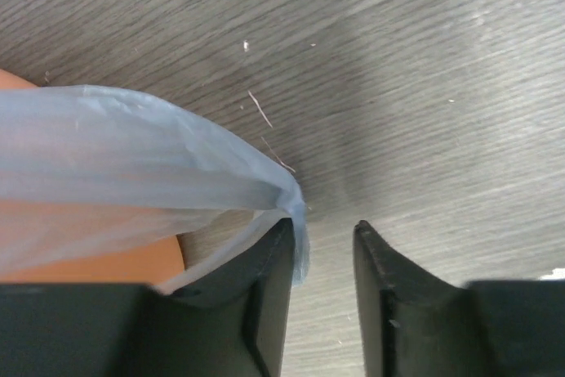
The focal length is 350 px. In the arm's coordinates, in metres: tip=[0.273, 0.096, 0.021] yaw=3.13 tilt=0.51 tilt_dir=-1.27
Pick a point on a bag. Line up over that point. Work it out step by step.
Bag: pixel (98, 150)
Spot straight below the gripper: (327, 213)
Error right in the image ~ -0.096 m
Error up in the image ~ 0.030 m
Image right, in the arm's axes = (cos(yaw), sin(yaw)) = (cos(3.13), sin(3.13)) = (-1.000, 0.012)
Image up, in the arm's axes = (-sin(yaw), cos(yaw)) = (-0.012, -1.000)
Move = error right * image right + error up * image up = -0.096 * (-1.000, 0.012) + 0.030 * (-0.012, -1.000) = (0.096, -0.031) m
Target = tip + move = (0.273, 0.096) + (0.096, -0.031) = (0.369, 0.065) m
Distance to move = sqrt(0.096**2 + (-0.031)**2) = 0.101 m
Lined up to begin with (within 0.02 m)? 0.101 >= 0.02, so no
